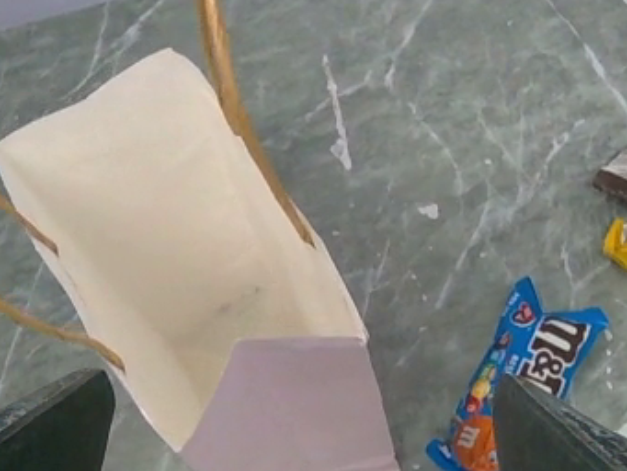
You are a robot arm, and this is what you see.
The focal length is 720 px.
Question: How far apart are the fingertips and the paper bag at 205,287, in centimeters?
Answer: 30.1 centimeters

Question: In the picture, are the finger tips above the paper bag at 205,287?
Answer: no

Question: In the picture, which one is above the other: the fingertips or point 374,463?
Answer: the fingertips

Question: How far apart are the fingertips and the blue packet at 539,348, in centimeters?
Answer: 27.2 centimeters

